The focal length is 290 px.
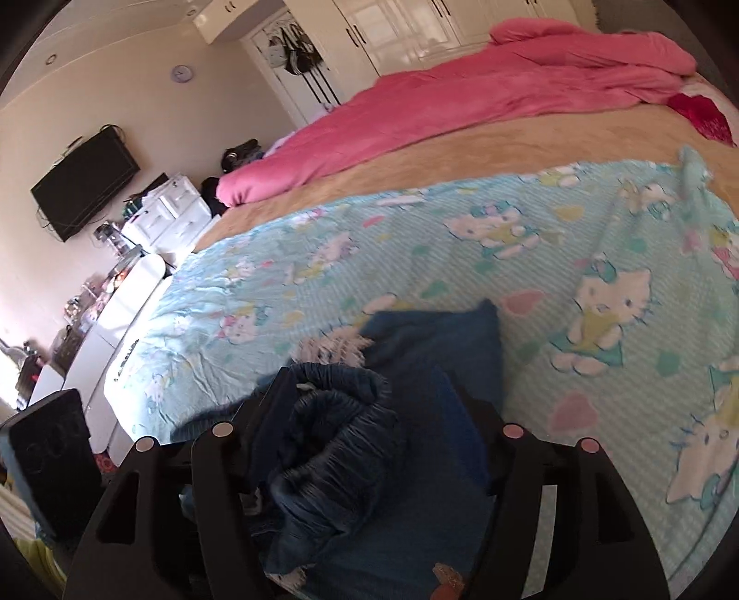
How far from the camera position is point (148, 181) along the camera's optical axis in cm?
150.1

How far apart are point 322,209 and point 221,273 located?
27.1 cm

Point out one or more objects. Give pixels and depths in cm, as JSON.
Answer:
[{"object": "elastic waistband", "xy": [337, 416], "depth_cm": 14.9}]

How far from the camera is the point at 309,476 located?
120 millimetres

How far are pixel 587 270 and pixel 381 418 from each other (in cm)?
21.5

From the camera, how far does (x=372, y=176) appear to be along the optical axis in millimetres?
556

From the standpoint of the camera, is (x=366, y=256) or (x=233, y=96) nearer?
(x=366, y=256)

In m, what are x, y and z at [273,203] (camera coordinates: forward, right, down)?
(0.789, -0.283, -0.303)

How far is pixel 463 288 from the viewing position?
0.842 ft

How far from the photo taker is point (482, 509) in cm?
11.8

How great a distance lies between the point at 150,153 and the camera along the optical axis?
148.1 centimetres

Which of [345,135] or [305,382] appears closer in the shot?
[305,382]

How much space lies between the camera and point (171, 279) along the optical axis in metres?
0.805

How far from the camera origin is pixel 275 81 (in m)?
2.538

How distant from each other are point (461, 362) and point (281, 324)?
0.242m

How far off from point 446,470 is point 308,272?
1.074ft

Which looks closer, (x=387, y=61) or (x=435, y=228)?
(x=435, y=228)

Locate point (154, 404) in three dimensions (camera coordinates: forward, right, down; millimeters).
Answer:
(371, -372, 177)
